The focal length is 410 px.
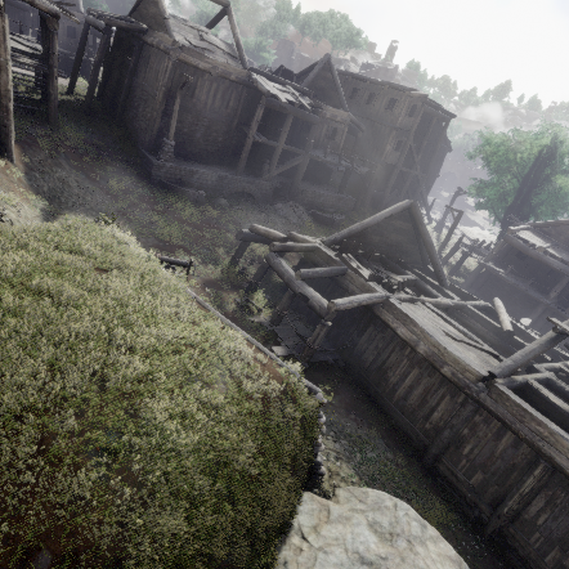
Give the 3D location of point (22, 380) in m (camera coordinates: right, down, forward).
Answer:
(-4.13, 1.51, 6.38)

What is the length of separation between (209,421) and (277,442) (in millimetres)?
1804

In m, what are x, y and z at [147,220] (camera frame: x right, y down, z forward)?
(-6.66, -3.07, 19.97)

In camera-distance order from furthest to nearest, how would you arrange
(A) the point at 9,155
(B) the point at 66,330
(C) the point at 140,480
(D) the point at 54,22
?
1. (D) the point at 54,22
2. (A) the point at 9,155
3. (B) the point at 66,330
4. (C) the point at 140,480

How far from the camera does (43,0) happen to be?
61.3ft

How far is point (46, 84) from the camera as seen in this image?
22.0 m

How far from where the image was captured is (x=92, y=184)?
20.3 meters

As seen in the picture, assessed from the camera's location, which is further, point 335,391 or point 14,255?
point 335,391

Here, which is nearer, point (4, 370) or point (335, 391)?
point (4, 370)

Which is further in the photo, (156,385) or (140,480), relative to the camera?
(156,385)

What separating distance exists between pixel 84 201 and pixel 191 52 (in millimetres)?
10819

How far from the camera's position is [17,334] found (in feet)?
23.2

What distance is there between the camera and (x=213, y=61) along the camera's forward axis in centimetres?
2409

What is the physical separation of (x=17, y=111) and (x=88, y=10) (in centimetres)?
1066

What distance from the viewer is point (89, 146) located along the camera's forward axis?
2292 centimetres

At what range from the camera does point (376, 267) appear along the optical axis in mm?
18894

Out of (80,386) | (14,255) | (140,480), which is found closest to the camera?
(140,480)

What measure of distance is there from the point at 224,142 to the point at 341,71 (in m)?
17.4

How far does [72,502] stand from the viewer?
5599 millimetres

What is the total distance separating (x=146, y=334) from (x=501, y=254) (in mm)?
28790

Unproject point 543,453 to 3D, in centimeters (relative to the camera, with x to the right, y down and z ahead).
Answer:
(694, 455, 1104)

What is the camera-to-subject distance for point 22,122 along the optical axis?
762 inches

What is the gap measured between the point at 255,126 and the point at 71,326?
20.6m
